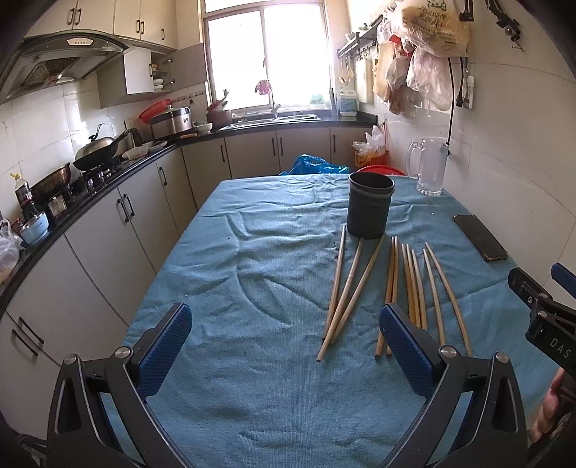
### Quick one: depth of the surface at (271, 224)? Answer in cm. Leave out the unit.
44.9

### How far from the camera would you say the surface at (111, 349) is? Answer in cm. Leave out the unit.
67.9

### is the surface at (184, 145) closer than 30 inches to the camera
no

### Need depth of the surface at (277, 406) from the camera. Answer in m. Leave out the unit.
0.175

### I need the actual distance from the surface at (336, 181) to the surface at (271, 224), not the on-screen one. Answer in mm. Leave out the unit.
284

